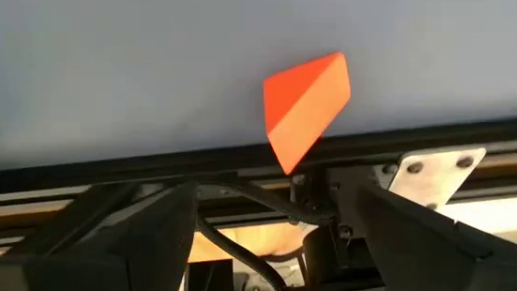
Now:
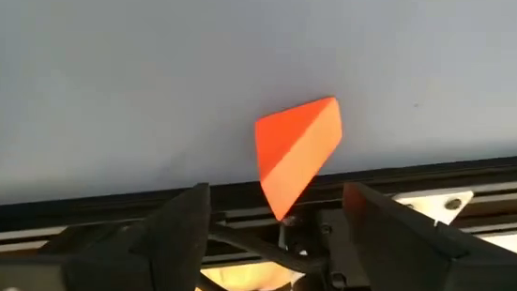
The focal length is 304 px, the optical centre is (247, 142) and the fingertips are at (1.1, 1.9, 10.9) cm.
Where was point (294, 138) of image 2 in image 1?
[299, 93]
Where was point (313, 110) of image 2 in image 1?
[320, 66]
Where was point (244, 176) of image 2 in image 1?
[254, 137]
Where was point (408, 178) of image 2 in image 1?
[418, 138]
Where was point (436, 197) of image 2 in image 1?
[447, 155]
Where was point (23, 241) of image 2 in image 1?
[51, 200]
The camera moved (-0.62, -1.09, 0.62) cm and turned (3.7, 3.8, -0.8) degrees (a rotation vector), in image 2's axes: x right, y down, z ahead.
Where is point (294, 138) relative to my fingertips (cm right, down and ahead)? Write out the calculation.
Same point in image 1: (299, 93)
Lens distortion: small
With the camera's turn undone = (299, 93) rotated by (-3.7, -3.8, 0.8) degrees = (279, 114)
Disparity in y = 114 − 138 = -24 px
Pixels from centre = 114 − 142 = -28 px
Depth = (focal length × move down − pixels from centre × move ahead) / disparity = (304 × (-1.09) − (-28) × 0.62) / (-24) = (-331.36 − (-17.36)) / (-24) = -314 / (-24) = 13.1 cm
Right of the camera = (x − centre x) × depth / focal length = (294 − 247) × 13.1 / 304 = 2.0 cm
Down from the camera = (y − centre y) × depth / focal length = (138 − 142) × 13.1 / 304 = -0.2 cm
Offset = (right, down, depth) − fingertips = (2.0, -0.2, 13.1) − (1.1, 1.9, 10.9) = (0.9, -2.1, 2.2) cm
Is that point where the fingertips would close? no
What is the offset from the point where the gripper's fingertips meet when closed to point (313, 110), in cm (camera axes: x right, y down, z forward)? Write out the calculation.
Same point in image 1: (320, 66)
Lens distortion: small
With the camera's turn undone = (320, 66) rotated by (-3.7, -3.8, 0.8) degrees = (299, 88)
Disparity in y = 88 − 110 = -22 px
Pixels from centre = 88 − 142 = -54 px
Depth = (focal length × move down − pixels from centre × move ahead) / disparity = (304 × (-1.09) − (-54) × 0.62) / (-22) = (-331.36 − (-33.48)) / (-22) = -297.88 / (-22) = 13.5 cm
Right of the camera = (x − centre x) × depth / focal length = (313 − 247) × 13.5 / 304 = 2.9 cm
Down from the camera = (y − centre y) × depth / focal length = (110 − 142) × 13.5 / 304 = -1.4 cm
Offset = (right, down, depth) − fingertips = (2.9, -1.4, 13.5) − (1.1, 1.9, 10.9) = (1.8, -3.3, 2.6) cm
Is that point where the fingertips would close? no
